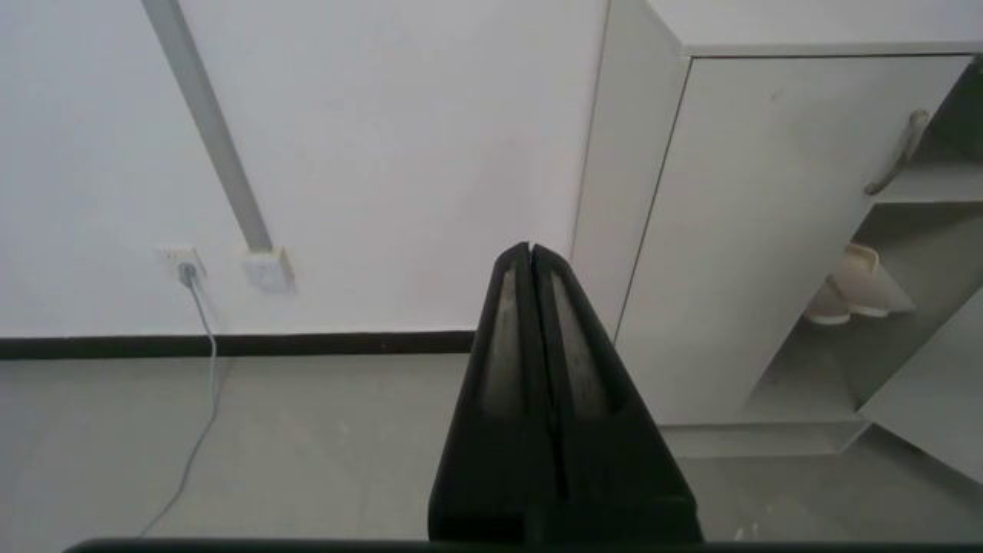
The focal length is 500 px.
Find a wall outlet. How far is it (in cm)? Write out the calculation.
Position in the image: (268, 266)
Opposite edges: (245, 276), (291, 268)
Apparent span = sqrt((291 - 245)^2 + (276 - 268)^2) = 47 px
Physical span: about 9.2 cm
Depth = focal length * physical span / apparent span = 500 * 9.2 / 47 = 97.9 cm
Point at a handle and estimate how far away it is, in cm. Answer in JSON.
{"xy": [916, 128], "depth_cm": 48.5}
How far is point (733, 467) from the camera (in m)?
1.00
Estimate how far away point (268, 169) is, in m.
0.85
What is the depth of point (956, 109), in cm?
73.5
